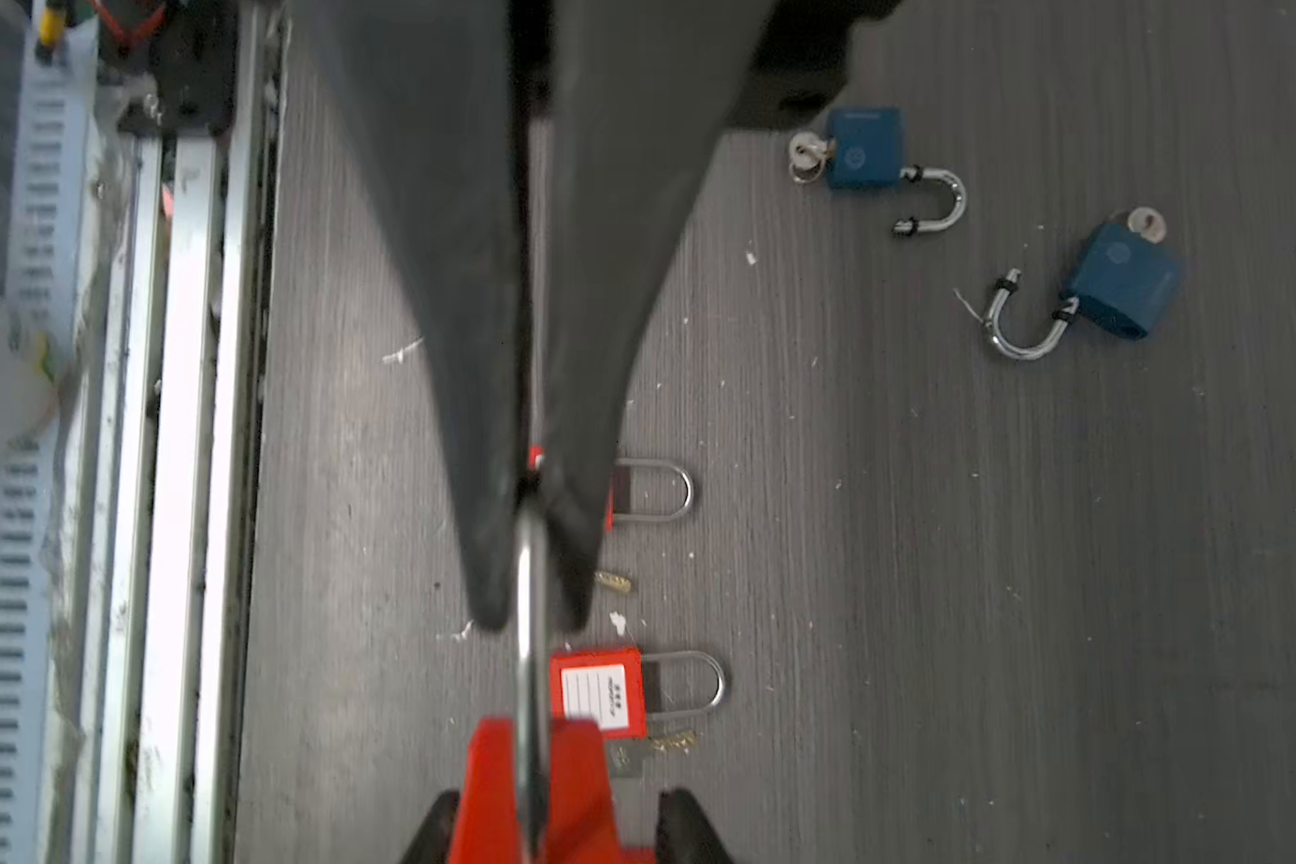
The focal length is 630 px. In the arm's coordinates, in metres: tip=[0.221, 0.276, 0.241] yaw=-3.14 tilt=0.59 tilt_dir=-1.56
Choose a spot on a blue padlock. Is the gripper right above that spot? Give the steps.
Blue padlock: pixel (1123, 282)
Spot straight below the gripper: (566, 819)
Offset right in the picture: about 0.279 m
Offset up in the picture: about 0.161 m
Picture right, in the arm's axes = (cos(yaw), sin(yaw)) = (cos(-3.14), sin(-3.14)) = (-1.000, -0.002)
Picture up, in the arm's axes = (-sin(yaw), cos(yaw)) = (0.002, -1.000)
Move = offset right * picture right + offset up * picture up = 0.279 * (-1.000, -0.002) + 0.161 * (0.002, -1.000) = (-0.279, -0.162) m
New position = tip + move = (0.221, 0.276) + (-0.279, -0.162) = (-0.058, 0.114) m
Distance to move = sqrt((-0.279)^2 + (-0.162)^2) = 0.323 m
Lined up (within 0.02 m)? 0.323 >= 0.02, so no
